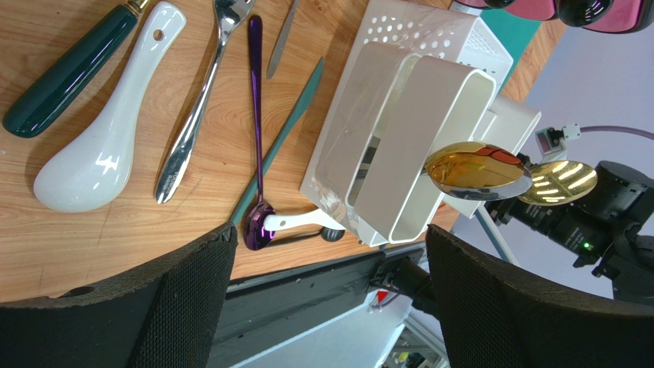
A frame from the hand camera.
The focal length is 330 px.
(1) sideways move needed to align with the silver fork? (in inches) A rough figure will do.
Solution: left: 5
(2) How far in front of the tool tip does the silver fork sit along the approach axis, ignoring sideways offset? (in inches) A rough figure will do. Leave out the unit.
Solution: 3
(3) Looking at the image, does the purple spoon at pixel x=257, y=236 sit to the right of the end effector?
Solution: Nope.
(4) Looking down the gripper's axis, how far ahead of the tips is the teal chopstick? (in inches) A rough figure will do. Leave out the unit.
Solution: 6
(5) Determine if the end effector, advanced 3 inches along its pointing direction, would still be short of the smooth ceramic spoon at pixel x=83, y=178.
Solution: Nope.
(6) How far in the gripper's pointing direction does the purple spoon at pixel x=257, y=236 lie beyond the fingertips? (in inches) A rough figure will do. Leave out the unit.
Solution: 4
